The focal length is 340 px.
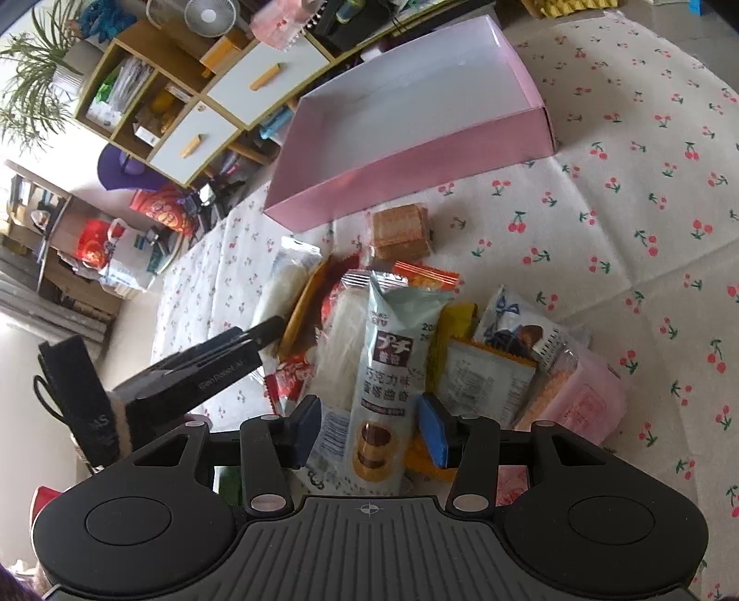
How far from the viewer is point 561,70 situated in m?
0.219

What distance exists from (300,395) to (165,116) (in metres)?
1.330

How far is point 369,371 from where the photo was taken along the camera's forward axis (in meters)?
0.164

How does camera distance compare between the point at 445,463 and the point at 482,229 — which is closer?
the point at 445,463

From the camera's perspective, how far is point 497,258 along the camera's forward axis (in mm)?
209

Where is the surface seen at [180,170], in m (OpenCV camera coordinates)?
(-0.740, -0.577, 1.104)

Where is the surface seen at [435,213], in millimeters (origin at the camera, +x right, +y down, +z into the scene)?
(48, -80, 249)

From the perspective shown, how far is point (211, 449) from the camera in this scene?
3.17 inches

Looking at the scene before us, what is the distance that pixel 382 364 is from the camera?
0.524ft

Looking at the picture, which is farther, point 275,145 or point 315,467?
point 275,145

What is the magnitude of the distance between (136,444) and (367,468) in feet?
0.453

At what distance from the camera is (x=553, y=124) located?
0.212m

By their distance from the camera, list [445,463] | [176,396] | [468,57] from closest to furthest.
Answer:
1. [445,463]
2. [176,396]
3. [468,57]

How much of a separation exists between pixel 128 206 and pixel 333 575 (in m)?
2.074

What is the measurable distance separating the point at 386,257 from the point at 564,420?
0.515 feet

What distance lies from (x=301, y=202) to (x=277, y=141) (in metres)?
1.022

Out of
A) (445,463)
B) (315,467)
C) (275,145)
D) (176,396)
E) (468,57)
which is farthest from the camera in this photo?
(275,145)

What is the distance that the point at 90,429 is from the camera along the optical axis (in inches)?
5.44

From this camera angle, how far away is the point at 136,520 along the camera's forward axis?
43 mm

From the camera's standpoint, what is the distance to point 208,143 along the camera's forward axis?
102.4 cm

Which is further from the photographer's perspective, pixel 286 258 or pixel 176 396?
pixel 286 258

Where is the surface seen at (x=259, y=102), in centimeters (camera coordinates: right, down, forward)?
(-35.9, -70.1, 91.5)

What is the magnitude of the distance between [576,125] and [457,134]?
0.101 meters
